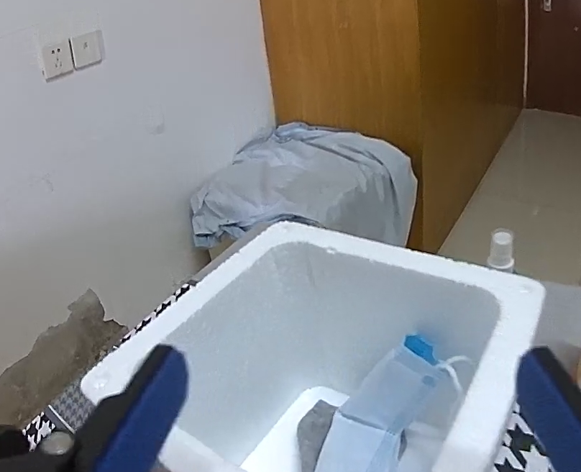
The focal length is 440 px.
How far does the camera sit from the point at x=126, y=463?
Approximately 8 centimetres.
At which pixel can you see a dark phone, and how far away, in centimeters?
I'd need a view that shows the dark phone, and this one doesn't.
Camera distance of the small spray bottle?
Approximately 30 centimetres.
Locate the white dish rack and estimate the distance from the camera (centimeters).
I can't tell, because I don't see any white dish rack.
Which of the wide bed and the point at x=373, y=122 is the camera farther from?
No wide bed in view, so I can't say.
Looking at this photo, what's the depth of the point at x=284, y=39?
Approximately 145 centimetres.
